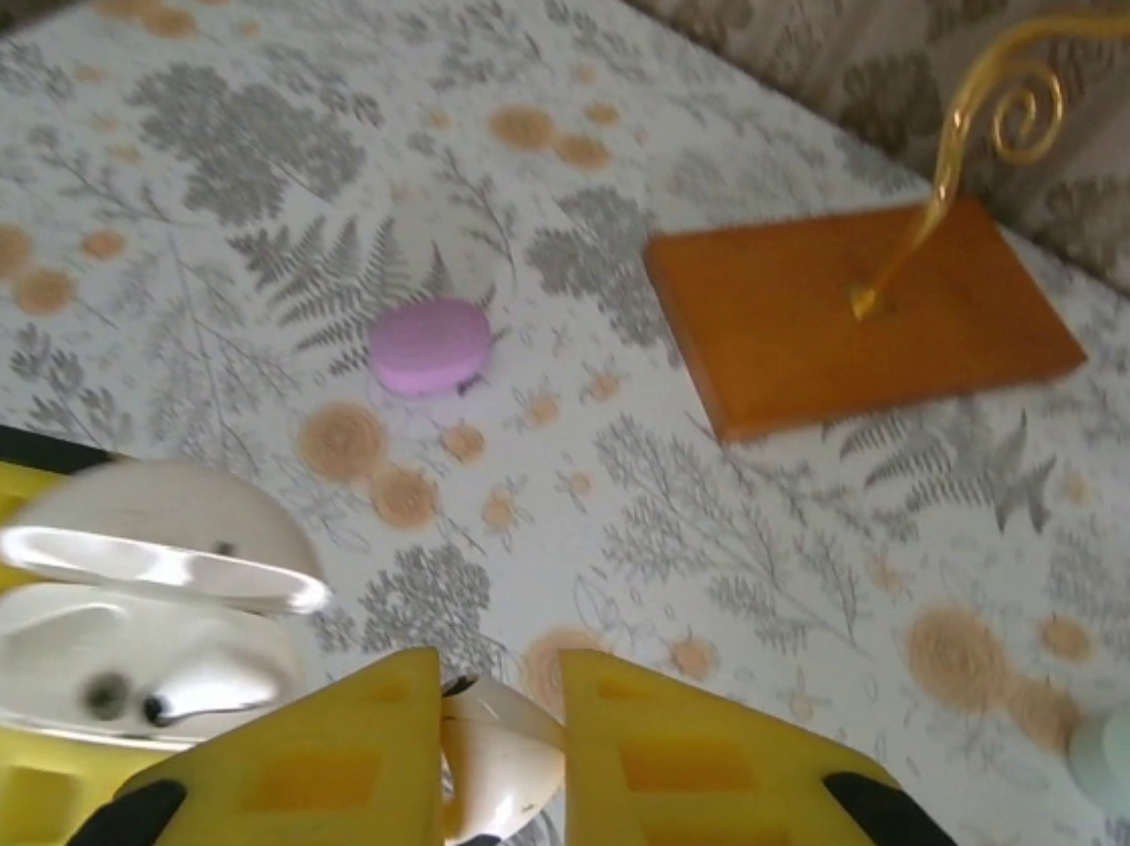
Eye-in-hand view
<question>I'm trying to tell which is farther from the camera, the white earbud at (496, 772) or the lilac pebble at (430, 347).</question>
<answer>The lilac pebble.</answer>
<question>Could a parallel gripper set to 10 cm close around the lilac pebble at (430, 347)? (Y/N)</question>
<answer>Y.</answer>
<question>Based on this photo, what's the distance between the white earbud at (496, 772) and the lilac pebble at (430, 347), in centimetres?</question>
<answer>Roughly 28.7 cm.</answer>
